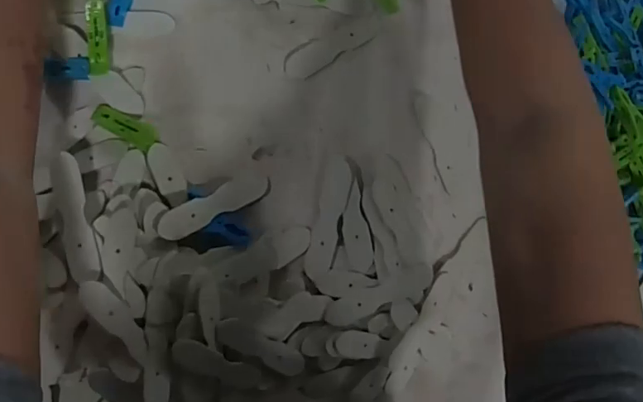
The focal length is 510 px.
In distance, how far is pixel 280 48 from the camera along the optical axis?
0.380m

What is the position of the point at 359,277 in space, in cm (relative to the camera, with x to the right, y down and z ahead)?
(3.0, 5.8, 38.9)

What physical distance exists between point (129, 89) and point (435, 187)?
0.252 meters

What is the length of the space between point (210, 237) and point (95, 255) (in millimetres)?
84

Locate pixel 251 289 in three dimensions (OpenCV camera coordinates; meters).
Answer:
(-0.048, 0.062, 0.351)

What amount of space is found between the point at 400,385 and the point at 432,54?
0.899ft

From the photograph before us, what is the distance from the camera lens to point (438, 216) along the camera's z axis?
0.416 meters

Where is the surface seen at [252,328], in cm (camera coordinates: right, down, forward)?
(-4.6, 9.0, 34.9)

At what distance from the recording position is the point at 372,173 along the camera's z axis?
398mm

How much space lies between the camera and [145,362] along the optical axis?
0.303 m

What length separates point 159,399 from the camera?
310 mm

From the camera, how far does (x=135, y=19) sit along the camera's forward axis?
1.139ft

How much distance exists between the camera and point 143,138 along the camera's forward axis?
331 mm

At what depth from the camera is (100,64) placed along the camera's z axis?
321mm

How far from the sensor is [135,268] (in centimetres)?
31.0

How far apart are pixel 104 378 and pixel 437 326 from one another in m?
0.266
